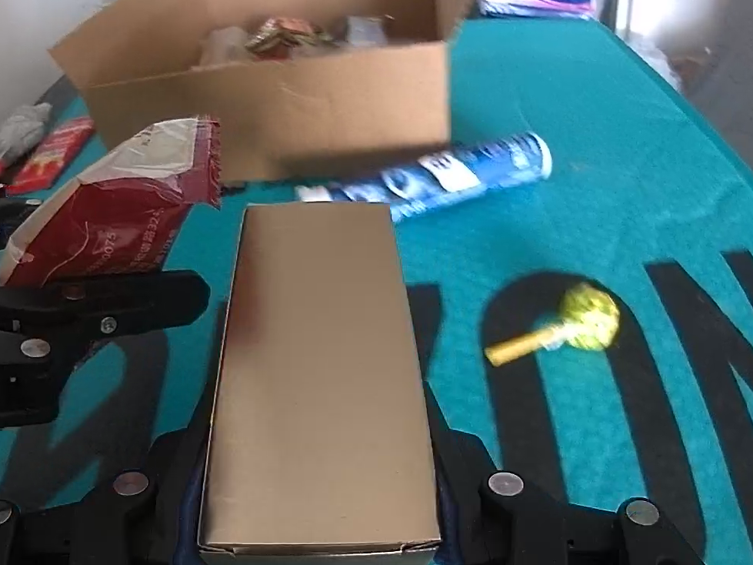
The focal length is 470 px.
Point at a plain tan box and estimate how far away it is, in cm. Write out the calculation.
Position in the image: (321, 381)
Endpoints: (213, 391), (425, 391)
Size in pixels = 425 − 213 = 212 px
Actual size ≈ 4.5 cm
Depth = focal length × actual size ÷ size in pixels = 470 × 4.5 ÷ 212 = 10.0 cm
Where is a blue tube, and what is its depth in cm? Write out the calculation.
Position in the image: (437, 181)
Endpoints: (419, 160), (430, 210)
Size in pixels = √((430 − 419)² + (210 − 160)²) = 51 px
Actual size ≈ 2.7 cm
Depth = focal length × actual size ÷ size in pixels = 470 × 2.7 ÷ 51 = 24.9 cm
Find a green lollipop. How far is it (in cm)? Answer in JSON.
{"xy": [583, 319], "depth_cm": 17.5}
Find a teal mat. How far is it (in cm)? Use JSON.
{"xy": [675, 204], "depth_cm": 23.1}
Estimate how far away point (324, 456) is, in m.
0.09
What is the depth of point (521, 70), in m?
0.36
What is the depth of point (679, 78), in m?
1.37
